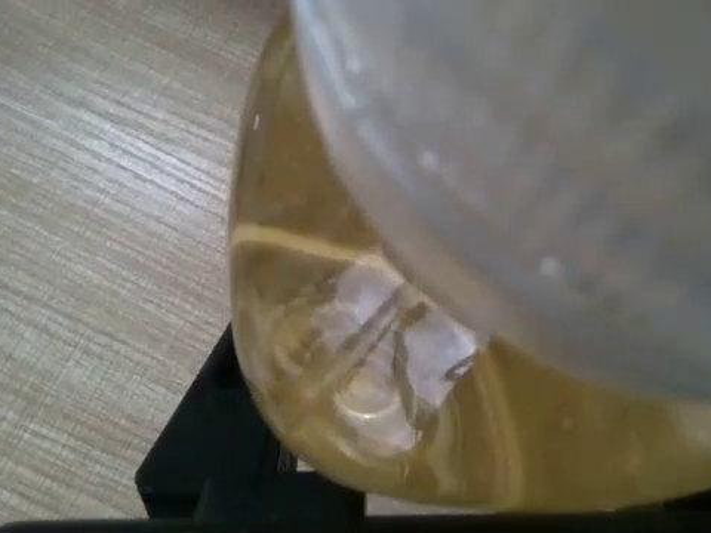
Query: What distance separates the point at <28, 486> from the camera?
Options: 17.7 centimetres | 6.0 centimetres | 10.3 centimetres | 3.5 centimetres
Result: 17.7 centimetres
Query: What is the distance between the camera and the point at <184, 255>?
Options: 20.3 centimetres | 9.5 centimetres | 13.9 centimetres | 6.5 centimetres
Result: 20.3 centimetres
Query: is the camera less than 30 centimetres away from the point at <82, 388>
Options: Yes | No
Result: Yes
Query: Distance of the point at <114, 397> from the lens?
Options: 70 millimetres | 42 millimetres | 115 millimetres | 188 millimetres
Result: 188 millimetres
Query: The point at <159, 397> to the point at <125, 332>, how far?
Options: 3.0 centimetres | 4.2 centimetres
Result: 3.0 centimetres
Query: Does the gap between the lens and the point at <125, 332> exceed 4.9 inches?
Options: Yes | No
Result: Yes
